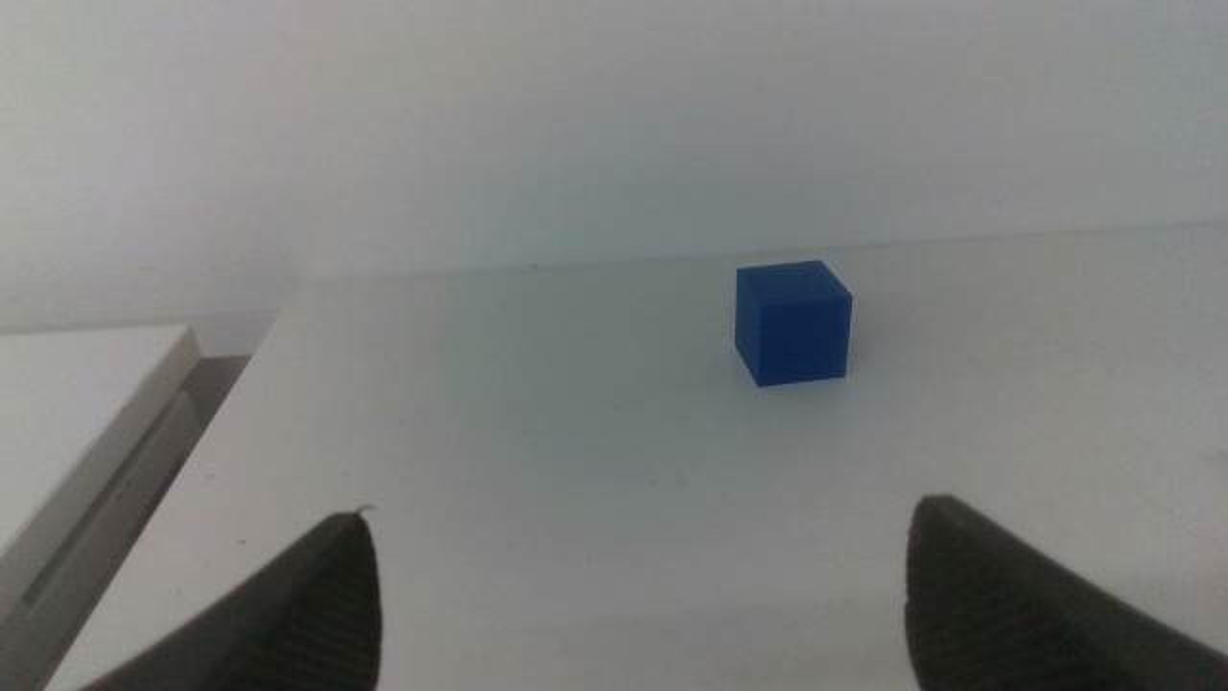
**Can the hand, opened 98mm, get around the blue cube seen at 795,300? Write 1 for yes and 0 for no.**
1

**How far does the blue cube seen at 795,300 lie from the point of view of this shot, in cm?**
I'd estimate 45.4cm.

